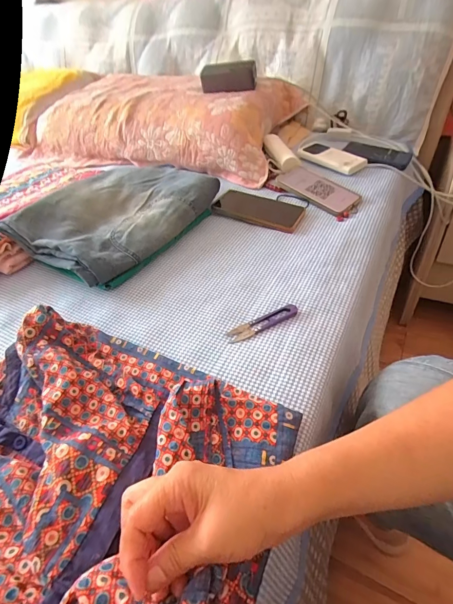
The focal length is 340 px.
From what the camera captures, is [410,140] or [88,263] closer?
[88,263]

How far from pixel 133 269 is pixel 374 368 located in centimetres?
47.9

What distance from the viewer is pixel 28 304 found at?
509 millimetres

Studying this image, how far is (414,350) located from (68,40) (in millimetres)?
1554

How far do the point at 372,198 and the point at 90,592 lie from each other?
69.1 cm

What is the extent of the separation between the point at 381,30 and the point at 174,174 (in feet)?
1.961

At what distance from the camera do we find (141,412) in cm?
35.1

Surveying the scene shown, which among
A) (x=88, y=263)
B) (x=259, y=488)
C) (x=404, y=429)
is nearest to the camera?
(x=259, y=488)

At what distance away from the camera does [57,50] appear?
1.225 m

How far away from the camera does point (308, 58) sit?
859mm

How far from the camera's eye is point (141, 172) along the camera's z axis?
676mm

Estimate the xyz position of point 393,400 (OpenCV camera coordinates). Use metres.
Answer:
(0.181, 0.107, 0.370)

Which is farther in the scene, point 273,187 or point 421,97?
point 421,97

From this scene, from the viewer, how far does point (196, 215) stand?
605mm

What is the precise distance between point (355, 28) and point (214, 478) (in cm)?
98.1

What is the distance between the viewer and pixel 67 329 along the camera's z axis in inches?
16.26

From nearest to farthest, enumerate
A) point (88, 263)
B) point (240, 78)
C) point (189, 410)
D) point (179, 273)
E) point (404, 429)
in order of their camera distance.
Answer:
point (404, 429) → point (189, 410) → point (88, 263) → point (179, 273) → point (240, 78)

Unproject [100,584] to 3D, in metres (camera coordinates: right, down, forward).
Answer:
(-0.083, 0.185, 0.223)

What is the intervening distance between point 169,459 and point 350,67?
95.8cm

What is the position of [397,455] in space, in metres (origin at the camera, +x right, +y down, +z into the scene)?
(0.128, 0.115, 0.256)

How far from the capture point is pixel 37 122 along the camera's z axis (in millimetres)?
937

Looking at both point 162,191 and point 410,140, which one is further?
point 410,140

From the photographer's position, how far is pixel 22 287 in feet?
1.764
